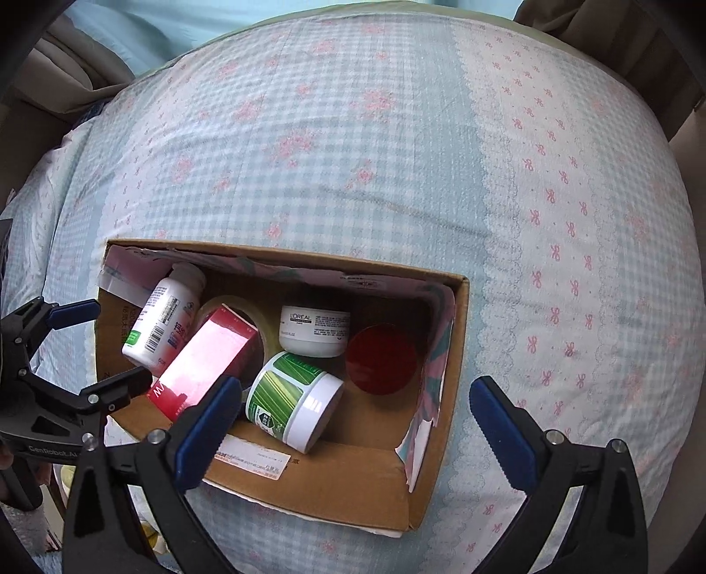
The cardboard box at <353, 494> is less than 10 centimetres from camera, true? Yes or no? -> No
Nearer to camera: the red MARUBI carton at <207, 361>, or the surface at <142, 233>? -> Should be the red MARUBI carton at <207, 361>.
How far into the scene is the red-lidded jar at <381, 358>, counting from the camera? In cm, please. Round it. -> Approximately 19 centimetres.
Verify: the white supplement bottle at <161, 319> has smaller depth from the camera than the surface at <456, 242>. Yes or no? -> Yes
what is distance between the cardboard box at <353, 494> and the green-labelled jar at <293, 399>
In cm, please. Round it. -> That's roughly 8 centimetres.
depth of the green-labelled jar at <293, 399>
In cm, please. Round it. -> 17 centimetres.
